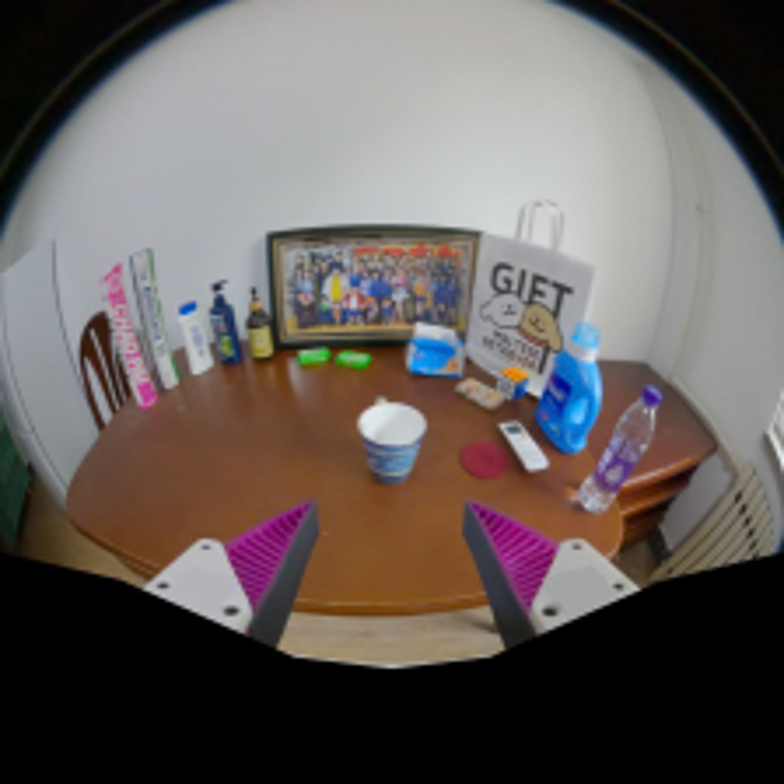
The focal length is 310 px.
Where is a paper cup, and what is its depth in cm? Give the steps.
Location: (397, 421)
Endpoints: (392, 404), (392, 481)
Size in pixels = 481 - 404 = 77 px
Actual size ≈ 12.0 cm
Distance from the camera = focal length · actual size / size in pixels = 310 · 12.0 / 77 = 48.3 cm
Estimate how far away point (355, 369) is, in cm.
77.8
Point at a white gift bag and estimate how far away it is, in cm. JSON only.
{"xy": [530, 299], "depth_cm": 61.3}
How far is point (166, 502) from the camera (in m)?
0.396
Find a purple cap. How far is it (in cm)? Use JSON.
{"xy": [652, 397], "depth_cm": 29.6}
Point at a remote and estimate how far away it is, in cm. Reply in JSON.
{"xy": [530, 453], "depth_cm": 51.1}
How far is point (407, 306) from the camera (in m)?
0.843
